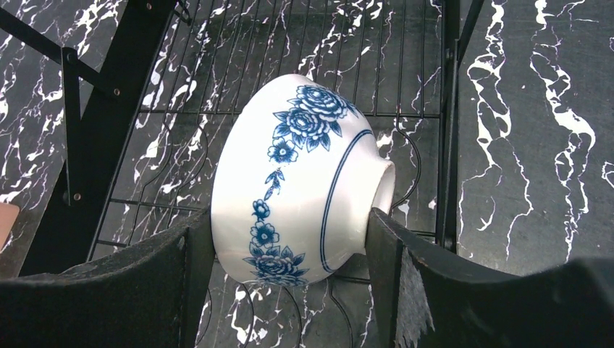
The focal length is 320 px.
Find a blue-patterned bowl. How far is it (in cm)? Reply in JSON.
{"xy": [303, 173], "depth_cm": 12.4}
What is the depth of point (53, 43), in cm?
21.6
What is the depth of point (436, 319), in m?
0.071
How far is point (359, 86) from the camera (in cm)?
28.5
